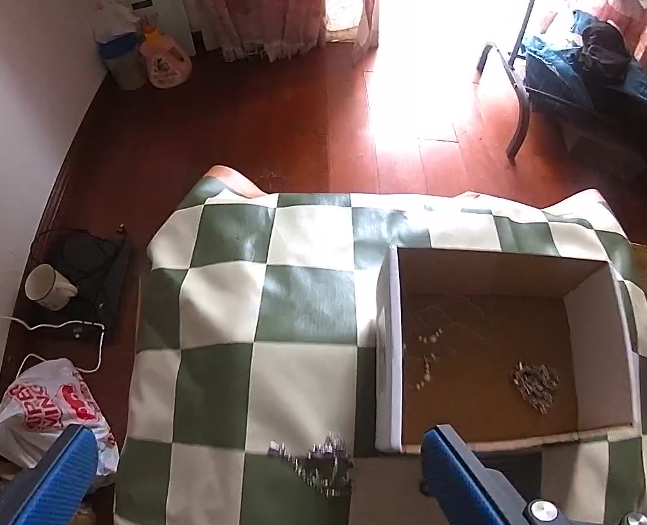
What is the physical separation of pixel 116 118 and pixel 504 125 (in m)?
1.221

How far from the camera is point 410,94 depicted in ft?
3.692

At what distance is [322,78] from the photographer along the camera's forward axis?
1.149 m

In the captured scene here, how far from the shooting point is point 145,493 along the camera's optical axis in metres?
0.260

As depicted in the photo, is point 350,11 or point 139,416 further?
point 350,11

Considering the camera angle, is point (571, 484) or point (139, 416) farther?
point (139, 416)

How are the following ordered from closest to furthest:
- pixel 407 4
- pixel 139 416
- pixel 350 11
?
pixel 139 416
pixel 350 11
pixel 407 4

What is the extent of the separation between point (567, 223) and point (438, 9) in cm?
150.1

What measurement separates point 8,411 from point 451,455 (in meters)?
0.682

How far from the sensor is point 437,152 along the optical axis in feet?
3.329

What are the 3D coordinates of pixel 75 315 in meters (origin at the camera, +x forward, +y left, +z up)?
(0.762, 0.562, -0.109)

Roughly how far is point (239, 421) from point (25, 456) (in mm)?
572

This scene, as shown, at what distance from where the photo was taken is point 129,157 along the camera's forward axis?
3.290ft

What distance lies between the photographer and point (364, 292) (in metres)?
0.314

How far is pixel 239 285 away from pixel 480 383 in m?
0.207

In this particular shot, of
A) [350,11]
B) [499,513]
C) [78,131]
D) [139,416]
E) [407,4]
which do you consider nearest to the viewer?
[499,513]

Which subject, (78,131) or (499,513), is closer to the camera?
(499,513)

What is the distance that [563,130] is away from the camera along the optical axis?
41.99 inches

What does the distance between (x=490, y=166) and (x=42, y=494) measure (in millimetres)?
1129

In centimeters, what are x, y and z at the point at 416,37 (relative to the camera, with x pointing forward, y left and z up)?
(129.1, -38.2, 85.5)

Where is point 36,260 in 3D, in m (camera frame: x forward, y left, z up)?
(0.789, 0.704, 0.027)

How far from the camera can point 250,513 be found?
0.224m

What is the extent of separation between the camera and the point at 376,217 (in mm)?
382
